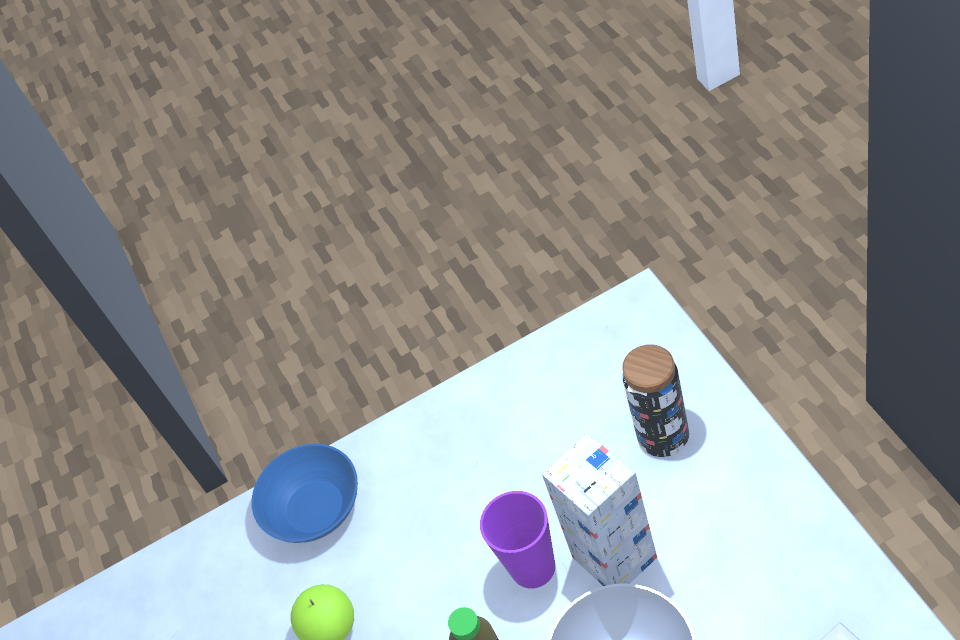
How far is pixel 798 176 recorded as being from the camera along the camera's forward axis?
256.9 cm

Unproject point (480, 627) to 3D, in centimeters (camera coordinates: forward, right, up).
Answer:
(134.8, 0.1, -30.7)

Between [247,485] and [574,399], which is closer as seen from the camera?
[574,399]

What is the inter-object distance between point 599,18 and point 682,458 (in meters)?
1.64

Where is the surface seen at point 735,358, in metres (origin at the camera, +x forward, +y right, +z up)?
(2.358, 0.446, -0.067)

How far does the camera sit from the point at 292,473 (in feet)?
5.32

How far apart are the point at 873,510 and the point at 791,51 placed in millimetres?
1062

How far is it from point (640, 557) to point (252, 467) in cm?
116.4

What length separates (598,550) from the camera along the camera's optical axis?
4.498 feet

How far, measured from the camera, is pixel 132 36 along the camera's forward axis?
3.29 metres

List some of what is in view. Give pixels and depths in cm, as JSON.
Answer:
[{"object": "jar", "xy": [655, 400], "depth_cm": 144.4}, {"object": "box", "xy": [601, 512], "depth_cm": 132.4}]

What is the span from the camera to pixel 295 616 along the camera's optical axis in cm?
146.2

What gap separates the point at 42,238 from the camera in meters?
1.89

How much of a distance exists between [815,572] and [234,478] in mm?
1295

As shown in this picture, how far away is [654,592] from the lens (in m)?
1.39

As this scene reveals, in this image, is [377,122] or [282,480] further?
[377,122]

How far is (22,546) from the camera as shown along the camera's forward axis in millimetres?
2457

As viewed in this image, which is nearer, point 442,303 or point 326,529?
point 326,529
